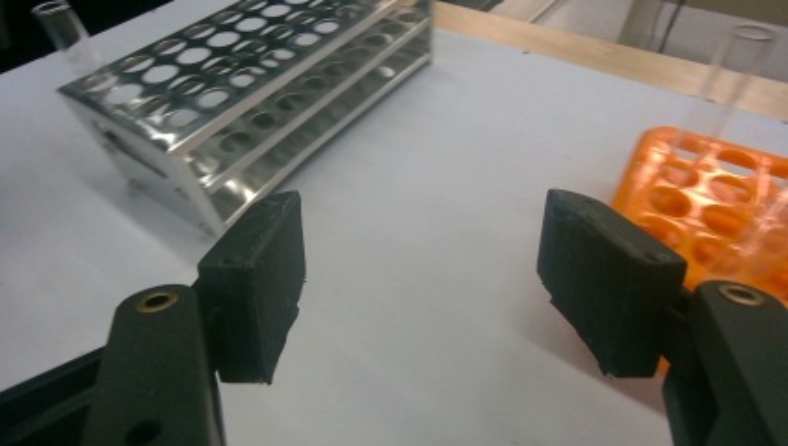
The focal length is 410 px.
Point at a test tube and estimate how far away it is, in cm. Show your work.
Position in the image: (62, 23)
Opposite edges: (55, 46), (83, 27)
Size in pixels = √((83 − 55)² + (46 − 27)²) = 34 px
Actual size ≈ 1.7 cm
Depth = focal length × actual size ÷ size in pixels = 410 × 1.7 ÷ 34 = 20.5 cm
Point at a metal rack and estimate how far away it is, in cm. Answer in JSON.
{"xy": [212, 110], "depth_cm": 20.4}
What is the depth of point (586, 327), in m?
0.09
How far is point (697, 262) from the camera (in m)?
0.17
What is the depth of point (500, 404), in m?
0.18
